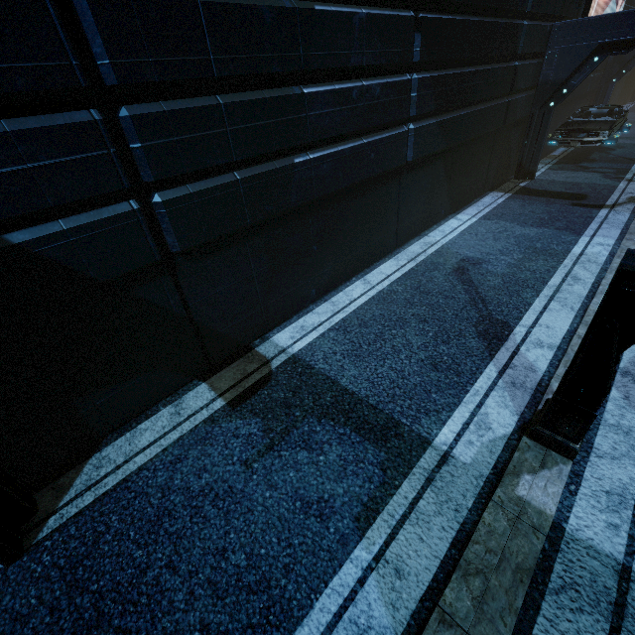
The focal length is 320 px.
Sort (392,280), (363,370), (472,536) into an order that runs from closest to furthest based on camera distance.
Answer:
(472,536)
(363,370)
(392,280)

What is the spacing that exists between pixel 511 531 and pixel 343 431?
215 centimetres

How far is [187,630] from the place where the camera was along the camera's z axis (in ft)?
9.82

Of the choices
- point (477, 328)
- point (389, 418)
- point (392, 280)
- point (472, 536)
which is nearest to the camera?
point (472, 536)

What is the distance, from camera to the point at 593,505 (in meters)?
3.51

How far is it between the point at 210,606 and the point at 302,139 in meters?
6.16

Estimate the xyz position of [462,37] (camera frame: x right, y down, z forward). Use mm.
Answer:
(3358, -6476, 7336)

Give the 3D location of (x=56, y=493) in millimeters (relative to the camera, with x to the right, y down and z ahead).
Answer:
(-3461, 2331, 4203)

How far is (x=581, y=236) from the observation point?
8695mm

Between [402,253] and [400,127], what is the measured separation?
311 centimetres

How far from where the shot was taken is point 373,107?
20.0 feet

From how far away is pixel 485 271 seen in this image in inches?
303

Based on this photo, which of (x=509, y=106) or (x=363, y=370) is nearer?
(x=363, y=370)

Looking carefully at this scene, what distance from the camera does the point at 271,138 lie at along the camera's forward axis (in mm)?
4777

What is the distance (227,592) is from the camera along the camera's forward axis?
3191mm

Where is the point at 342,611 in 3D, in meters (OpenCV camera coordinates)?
(0.24, 2.78, 3.00)

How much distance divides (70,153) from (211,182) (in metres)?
1.59

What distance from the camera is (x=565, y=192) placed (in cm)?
1160

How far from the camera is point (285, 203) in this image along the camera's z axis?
5.40 metres

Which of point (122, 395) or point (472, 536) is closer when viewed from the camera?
point (472, 536)

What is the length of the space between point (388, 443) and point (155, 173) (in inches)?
180

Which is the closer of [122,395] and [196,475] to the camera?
[196,475]

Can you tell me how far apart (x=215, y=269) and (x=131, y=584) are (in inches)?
158
